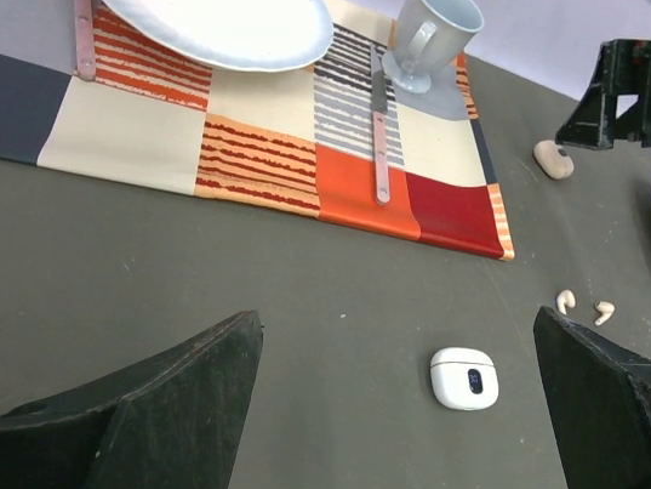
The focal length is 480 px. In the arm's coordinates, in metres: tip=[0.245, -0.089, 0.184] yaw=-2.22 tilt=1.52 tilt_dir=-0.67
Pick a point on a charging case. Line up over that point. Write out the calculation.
Charging case: pixel (463, 375)
Going straight down, the gripper lands at: (258, 452)
Offset right in the picture ≈ 0.131 m
Offset up in the picture ≈ 0.066 m
Picture right, in the arm's axes = (cos(yaw), sin(yaw)) = (cos(-2.22), sin(-2.22)) = (-0.605, -0.797)
Picture up, in the arm's axes = (-sin(yaw), cos(yaw)) = (0.797, -0.605)
Move = offset right × picture right + offset up × picture up = 0.131 × (-0.605, -0.797) + 0.066 × (0.797, -0.605) = (-0.027, -0.144) m
New position = tip + move = (0.245, -0.089) + (-0.027, -0.144) = (0.218, -0.233) m
Length of the move = √((-0.027)² + (-0.144)²) = 0.147 m
Lined up before the move (within 0.02 m)? 0.147 ≥ 0.02, so no
